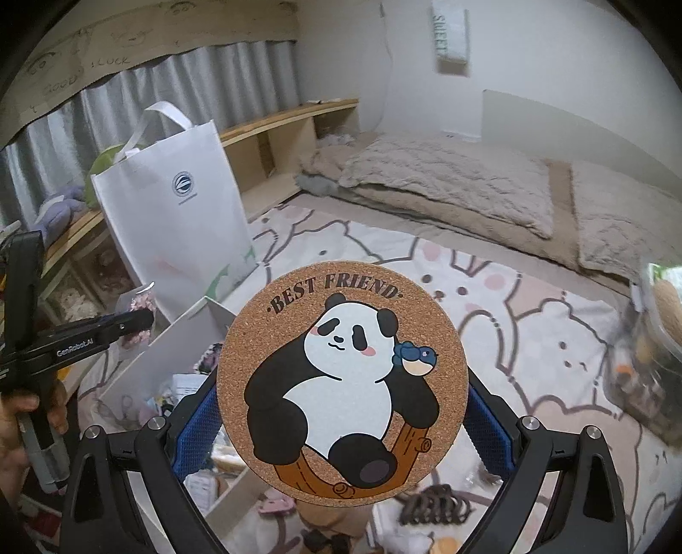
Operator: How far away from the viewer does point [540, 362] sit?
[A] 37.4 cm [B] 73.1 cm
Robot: [A]
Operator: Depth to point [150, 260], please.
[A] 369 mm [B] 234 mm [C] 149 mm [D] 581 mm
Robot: [A]
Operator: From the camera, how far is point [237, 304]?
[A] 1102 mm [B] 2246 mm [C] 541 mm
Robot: [C]
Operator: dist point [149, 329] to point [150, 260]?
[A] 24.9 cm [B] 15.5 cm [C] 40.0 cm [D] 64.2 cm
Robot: [A]
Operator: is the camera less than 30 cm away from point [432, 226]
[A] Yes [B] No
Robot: [B]
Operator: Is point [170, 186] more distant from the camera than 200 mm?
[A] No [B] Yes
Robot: [B]
